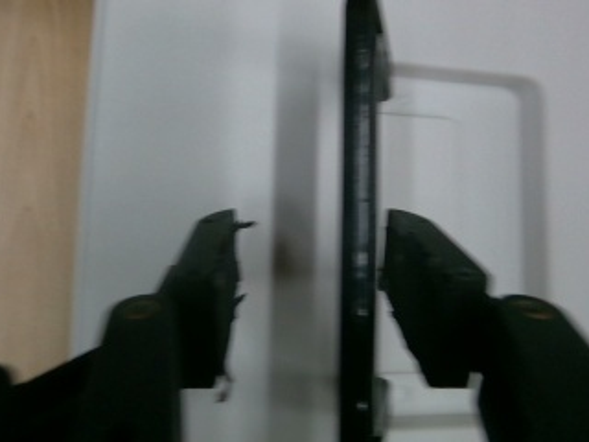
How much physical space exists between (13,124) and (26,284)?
0.328ft

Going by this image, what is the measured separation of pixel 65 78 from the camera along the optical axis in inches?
9.78

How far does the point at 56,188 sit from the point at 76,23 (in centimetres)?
10.9

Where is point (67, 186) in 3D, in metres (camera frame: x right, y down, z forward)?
(-0.142, -0.021, 0.244)

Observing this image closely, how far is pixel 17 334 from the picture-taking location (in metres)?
0.23

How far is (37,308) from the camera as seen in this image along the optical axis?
23.6 centimetres

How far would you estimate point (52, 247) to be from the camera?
0.786ft

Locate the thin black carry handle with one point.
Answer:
[361, 185]

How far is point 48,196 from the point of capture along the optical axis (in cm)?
24.1

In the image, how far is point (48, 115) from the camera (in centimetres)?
24.5

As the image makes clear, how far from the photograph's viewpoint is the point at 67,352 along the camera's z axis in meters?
0.24

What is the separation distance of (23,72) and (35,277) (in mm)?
129

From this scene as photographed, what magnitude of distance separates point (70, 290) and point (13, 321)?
0.121ft

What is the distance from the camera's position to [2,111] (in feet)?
0.79

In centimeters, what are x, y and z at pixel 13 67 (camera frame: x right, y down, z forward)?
(-17.7, -9.7, 24.4)
